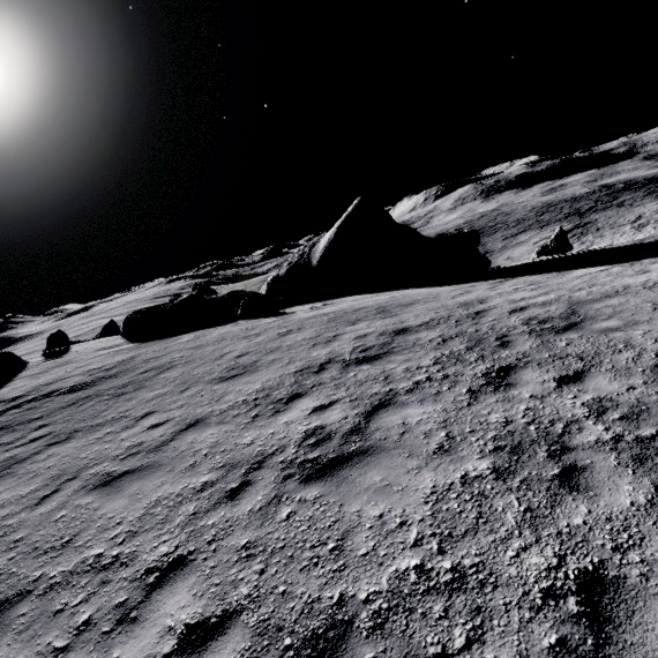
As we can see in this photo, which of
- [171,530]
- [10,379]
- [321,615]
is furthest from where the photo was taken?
[10,379]

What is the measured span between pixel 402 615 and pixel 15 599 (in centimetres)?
469

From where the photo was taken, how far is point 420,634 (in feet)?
9.22

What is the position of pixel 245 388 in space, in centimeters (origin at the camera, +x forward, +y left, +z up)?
(912, 210, -151)

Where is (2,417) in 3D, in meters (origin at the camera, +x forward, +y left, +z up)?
(12.68, 11.50, -3.14)

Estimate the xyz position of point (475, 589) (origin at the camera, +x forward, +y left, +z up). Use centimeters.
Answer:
(303, -121, -218)

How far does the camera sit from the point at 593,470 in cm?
389

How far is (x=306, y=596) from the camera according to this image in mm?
3364

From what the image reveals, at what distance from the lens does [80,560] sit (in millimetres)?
4659

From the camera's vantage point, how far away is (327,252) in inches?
998

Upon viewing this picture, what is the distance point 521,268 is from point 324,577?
17268mm

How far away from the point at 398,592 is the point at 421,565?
34cm

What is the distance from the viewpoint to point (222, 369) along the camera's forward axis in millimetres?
11173

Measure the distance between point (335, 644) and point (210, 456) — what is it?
4.04m

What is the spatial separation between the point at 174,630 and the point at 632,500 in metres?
4.46

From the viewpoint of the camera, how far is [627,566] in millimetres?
2901

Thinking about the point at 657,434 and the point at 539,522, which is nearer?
the point at 539,522

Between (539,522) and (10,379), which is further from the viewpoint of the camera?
(10,379)

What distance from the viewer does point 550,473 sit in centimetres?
400

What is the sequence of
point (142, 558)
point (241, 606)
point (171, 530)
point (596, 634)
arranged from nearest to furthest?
point (596, 634) < point (241, 606) < point (142, 558) < point (171, 530)

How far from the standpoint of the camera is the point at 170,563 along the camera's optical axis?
13.8 feet

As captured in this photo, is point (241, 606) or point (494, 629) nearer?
point (494, 629)

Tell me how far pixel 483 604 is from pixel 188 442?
5.75m
